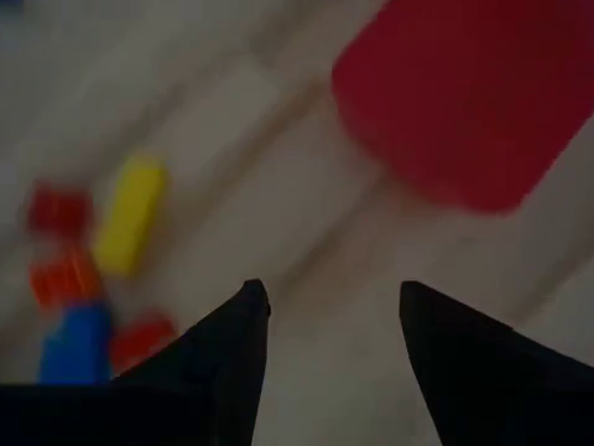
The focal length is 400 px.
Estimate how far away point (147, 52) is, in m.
0.279
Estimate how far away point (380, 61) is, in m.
0.216
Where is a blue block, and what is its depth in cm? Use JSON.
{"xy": [77, 341], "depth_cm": 24.4}
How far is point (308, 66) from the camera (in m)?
0.279
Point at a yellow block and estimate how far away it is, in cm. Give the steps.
Location: (128, 214)
Endpoints: (110, 209), (149, 222)
Size in pixels = sqrt((149 - 110)^2 + (222 - 209)^2) = 41 px
Actual size: about 2.6 cm
Distance = focal length * actual size / size in pixels = 400 * 2.6 / 41 = 25.4 cm
